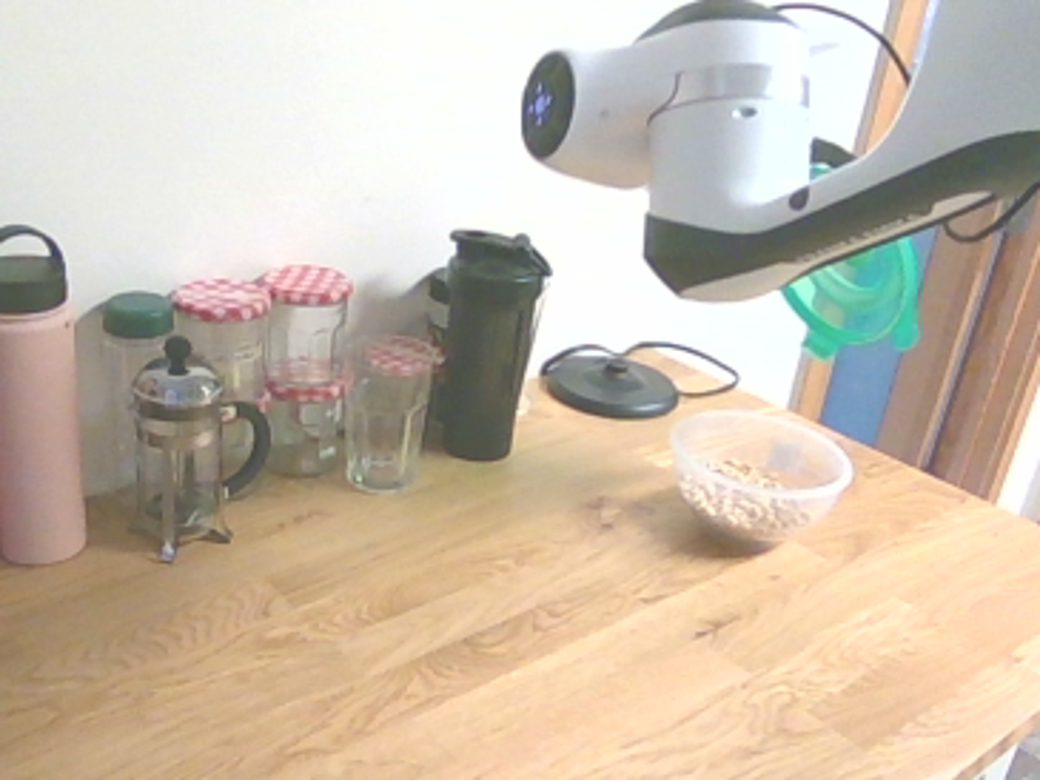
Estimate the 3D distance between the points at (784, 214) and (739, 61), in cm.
10.3
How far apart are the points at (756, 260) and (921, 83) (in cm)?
13.6
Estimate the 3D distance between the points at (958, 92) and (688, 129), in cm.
17.7
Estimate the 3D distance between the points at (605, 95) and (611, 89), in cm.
0.5
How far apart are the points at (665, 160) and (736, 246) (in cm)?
7.4
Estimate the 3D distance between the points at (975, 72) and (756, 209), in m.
0.154
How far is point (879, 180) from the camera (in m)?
0.555
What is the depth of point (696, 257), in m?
0.657
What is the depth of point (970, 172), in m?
0.517
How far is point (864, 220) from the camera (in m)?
0.570
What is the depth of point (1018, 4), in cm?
46.8
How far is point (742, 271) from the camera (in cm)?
64.8
